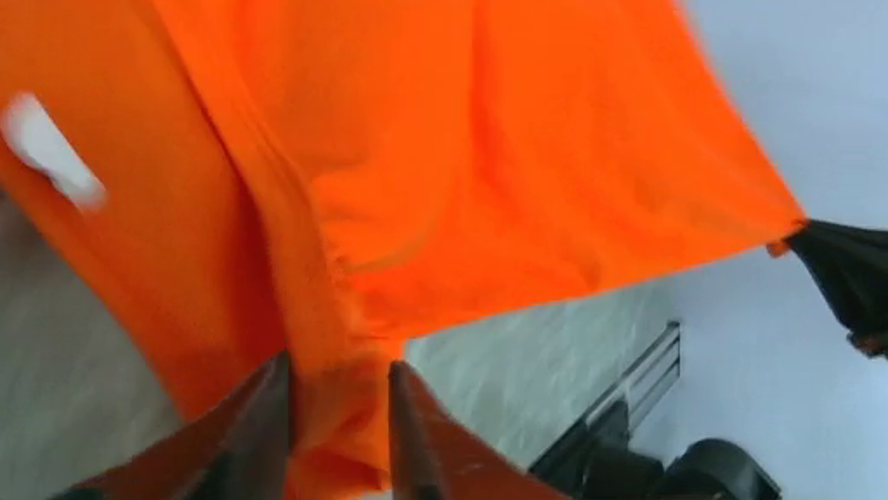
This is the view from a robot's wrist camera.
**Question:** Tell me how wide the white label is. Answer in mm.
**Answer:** approx. 12mm

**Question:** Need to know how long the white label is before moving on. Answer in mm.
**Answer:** approx. 36mm

